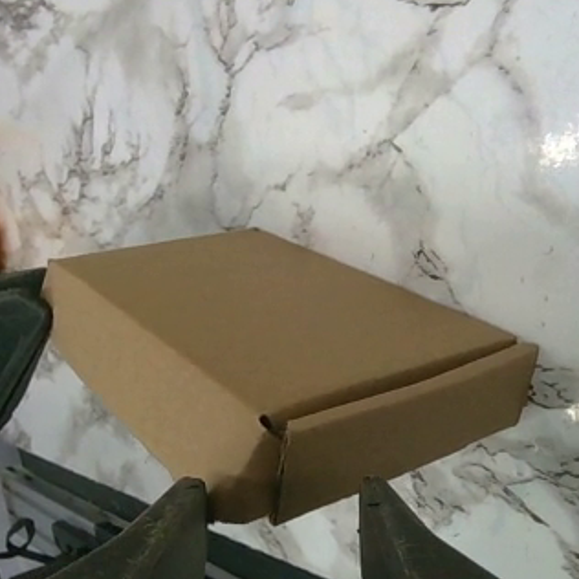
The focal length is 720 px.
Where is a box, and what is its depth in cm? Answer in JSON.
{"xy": [277, 374], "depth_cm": 16.0}
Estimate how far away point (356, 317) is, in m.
0.196
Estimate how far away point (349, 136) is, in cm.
22.8
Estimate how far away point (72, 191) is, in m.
0.425
